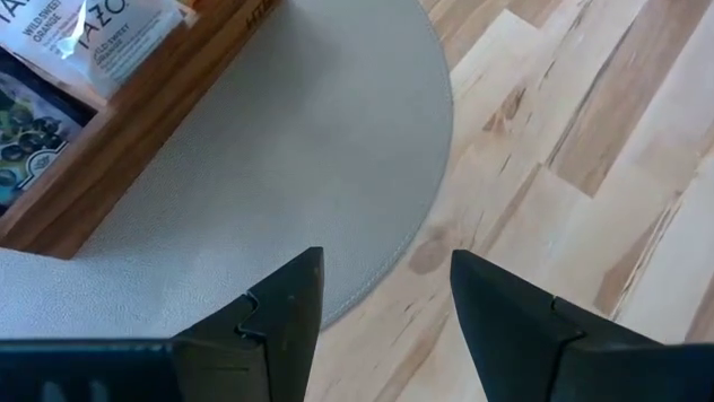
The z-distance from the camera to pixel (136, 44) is 199 mm.
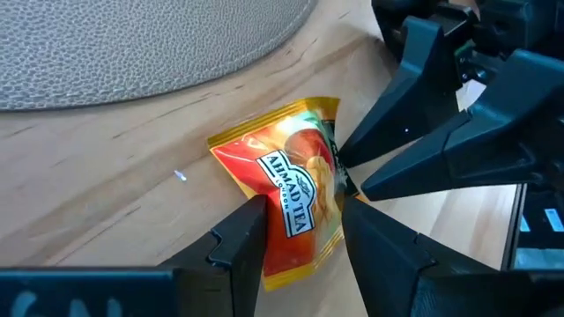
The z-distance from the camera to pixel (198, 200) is 100 mm.
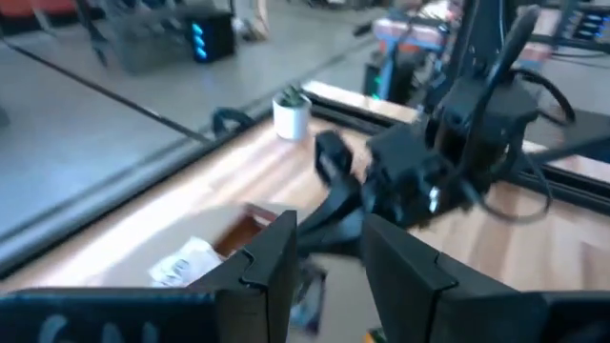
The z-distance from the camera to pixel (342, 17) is 5302 mm.
